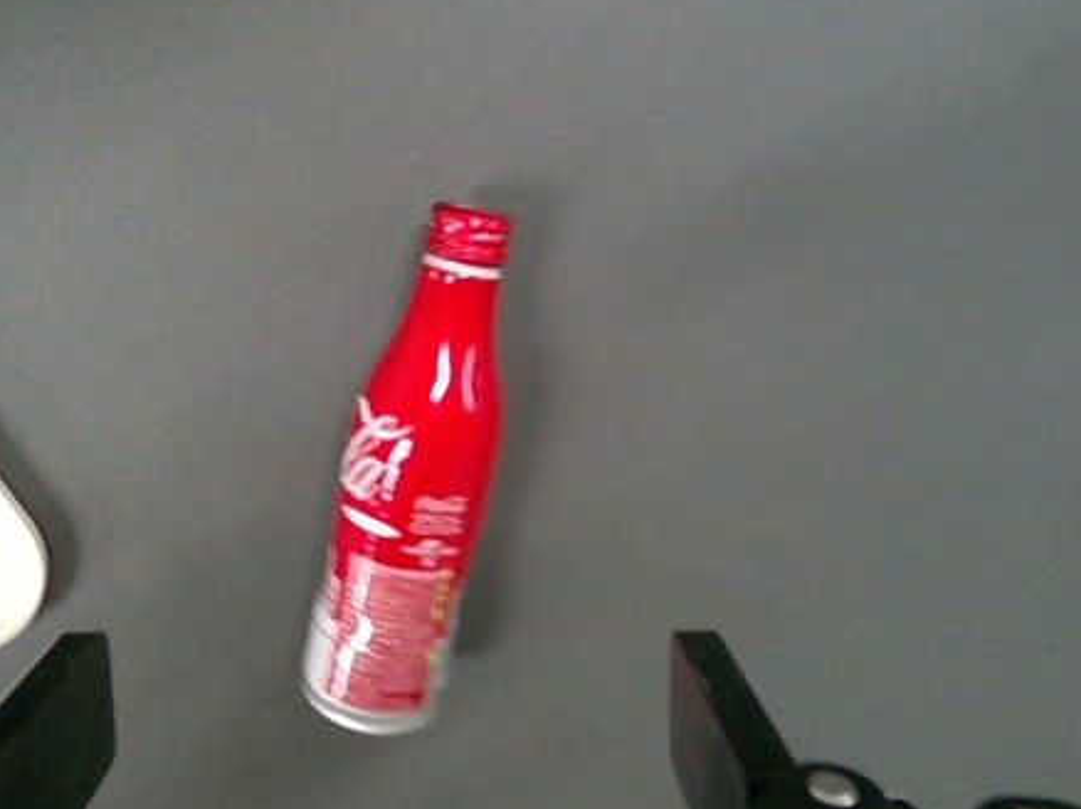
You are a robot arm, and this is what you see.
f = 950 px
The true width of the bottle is 0.049 metres.
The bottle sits 0.301 metres from the camera.
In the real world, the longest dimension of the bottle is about 0.181 metres.
